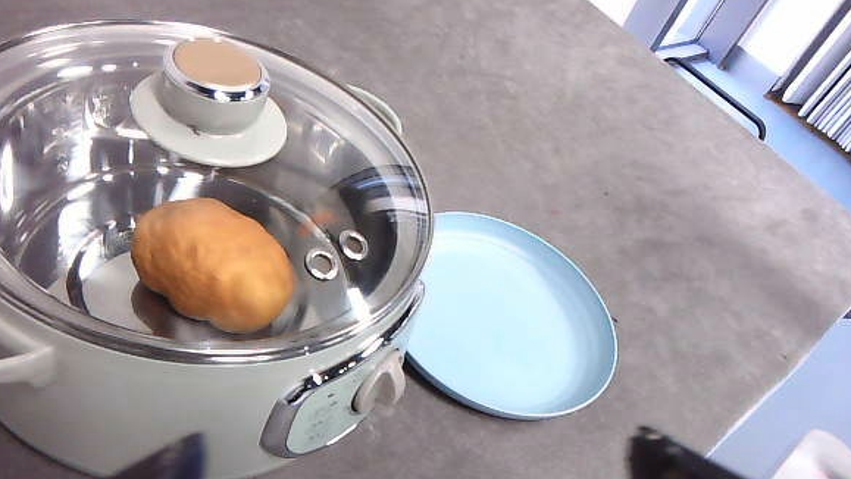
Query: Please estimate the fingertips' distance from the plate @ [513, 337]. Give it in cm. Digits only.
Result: 40.1
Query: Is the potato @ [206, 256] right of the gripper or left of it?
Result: left
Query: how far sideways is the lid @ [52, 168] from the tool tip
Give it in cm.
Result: left by 20.0
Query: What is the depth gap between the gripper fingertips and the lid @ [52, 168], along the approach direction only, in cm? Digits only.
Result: 25.4
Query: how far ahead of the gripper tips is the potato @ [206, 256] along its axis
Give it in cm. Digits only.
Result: 21.7
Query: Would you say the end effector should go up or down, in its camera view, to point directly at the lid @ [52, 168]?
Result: up
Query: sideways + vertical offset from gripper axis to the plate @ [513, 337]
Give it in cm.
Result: right by 7.3, down by 12.8
